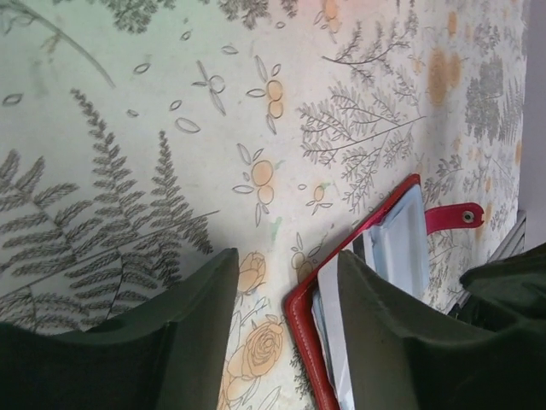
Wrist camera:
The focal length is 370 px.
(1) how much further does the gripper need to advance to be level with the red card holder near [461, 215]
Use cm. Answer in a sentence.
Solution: In the pointing direction, the distance still to close between the jaws and the red card holder near [461, 215] is 10.1 cm.
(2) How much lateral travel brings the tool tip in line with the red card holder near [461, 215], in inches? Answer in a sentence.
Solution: The side-to-side move that centers the gripper on the red card holder near [461, 215] is 5.3 in to the right.
